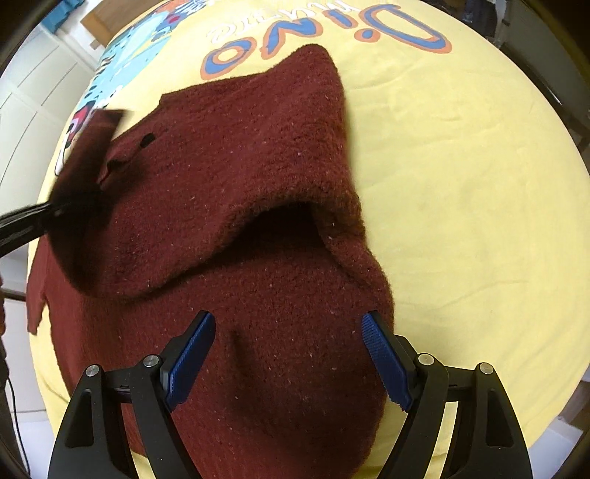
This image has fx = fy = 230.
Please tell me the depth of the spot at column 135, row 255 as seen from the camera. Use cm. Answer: roughly 16.4 centimetres
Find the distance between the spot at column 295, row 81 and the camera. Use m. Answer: roughly 0.140 metres
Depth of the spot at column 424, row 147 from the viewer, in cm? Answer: roughly 13.6 centimetres
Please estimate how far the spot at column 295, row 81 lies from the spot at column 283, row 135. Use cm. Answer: roughly 7.1 centimetres
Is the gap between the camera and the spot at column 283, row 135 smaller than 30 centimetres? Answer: yes
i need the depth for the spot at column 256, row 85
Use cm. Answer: roughly 15.8 centimetres
